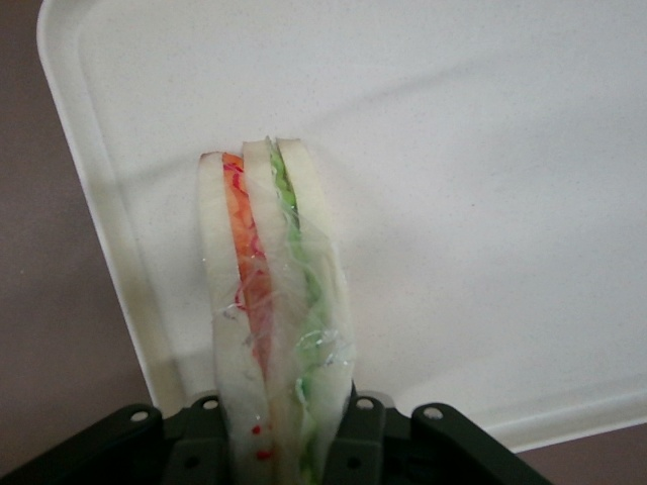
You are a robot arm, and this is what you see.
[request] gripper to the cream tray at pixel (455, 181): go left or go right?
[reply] right
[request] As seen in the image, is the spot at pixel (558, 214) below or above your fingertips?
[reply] above
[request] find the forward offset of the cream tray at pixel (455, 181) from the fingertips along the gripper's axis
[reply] 41 mm
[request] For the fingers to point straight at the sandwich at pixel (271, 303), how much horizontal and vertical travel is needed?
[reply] left by 5 mm, then up by 41 mm
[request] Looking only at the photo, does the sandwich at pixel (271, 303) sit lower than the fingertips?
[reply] no
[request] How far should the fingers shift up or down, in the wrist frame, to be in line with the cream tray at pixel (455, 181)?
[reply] up by 79 mm
